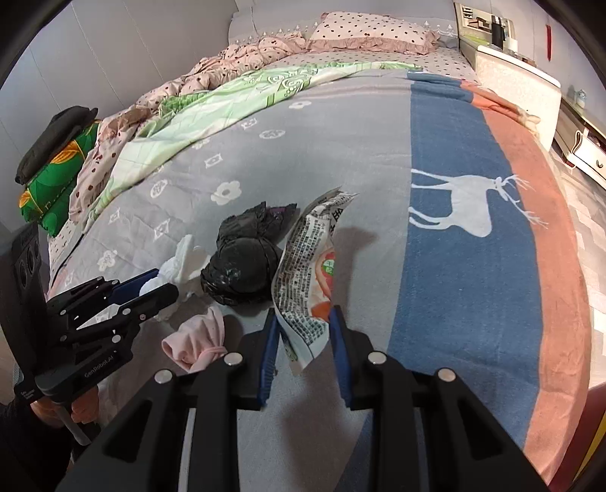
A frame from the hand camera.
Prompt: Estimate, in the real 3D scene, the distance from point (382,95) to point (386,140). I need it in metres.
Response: About 0.19 metres apart.

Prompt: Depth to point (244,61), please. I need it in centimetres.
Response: Looks like 102 centimetres.

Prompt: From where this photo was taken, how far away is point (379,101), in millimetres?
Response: It's roughly 338 millimetres from the lens.

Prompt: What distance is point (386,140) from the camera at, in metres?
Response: That's 0.26 metres.

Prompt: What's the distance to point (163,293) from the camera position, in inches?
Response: Somewhere near 6 inches.

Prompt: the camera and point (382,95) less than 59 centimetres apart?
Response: Yes

